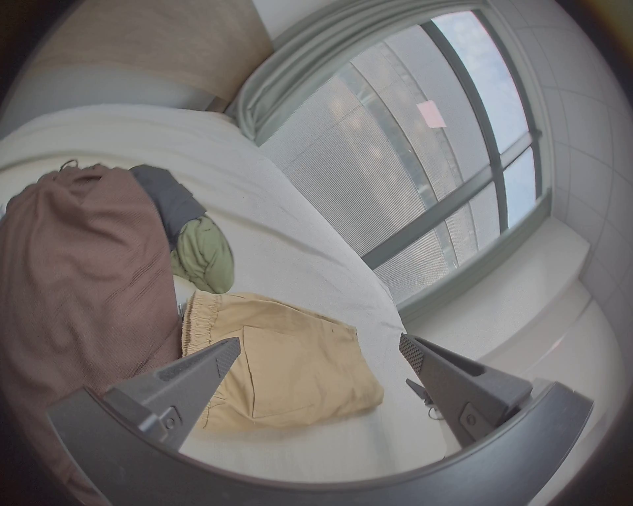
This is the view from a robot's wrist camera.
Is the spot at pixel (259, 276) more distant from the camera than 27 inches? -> no
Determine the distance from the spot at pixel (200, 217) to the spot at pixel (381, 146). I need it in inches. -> approximately 48.9 inches
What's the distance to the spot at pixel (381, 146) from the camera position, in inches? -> approximately 41.1 inches
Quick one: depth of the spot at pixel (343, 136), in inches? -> approximately 39.6 inches
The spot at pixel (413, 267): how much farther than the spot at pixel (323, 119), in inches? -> approximately 23.8 inches
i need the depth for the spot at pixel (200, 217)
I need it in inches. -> approximately 9.8 inches
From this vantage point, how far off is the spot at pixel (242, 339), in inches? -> approximately 7.8 inches
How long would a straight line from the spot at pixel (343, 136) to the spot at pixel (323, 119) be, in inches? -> approximately 6.8 inches
